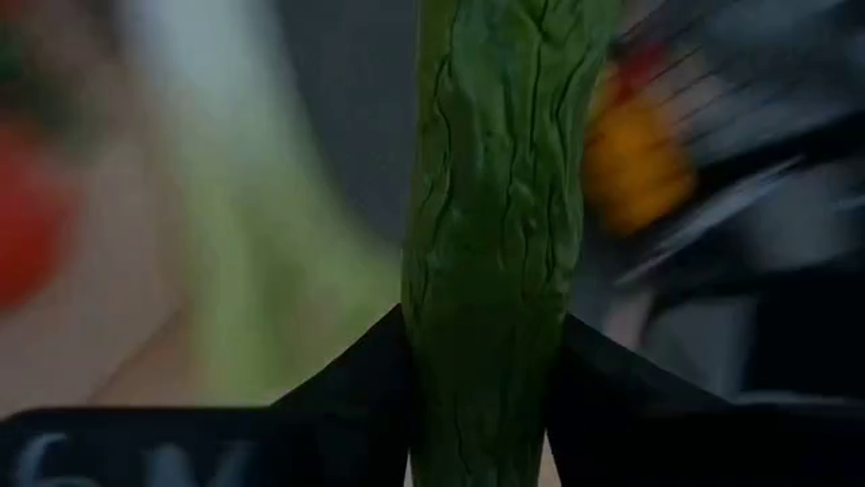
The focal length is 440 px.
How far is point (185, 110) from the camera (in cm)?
21.9
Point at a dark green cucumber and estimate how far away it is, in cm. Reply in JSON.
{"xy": [493, 203], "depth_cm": 7.1}
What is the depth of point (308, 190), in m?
0.273
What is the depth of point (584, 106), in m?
0.071
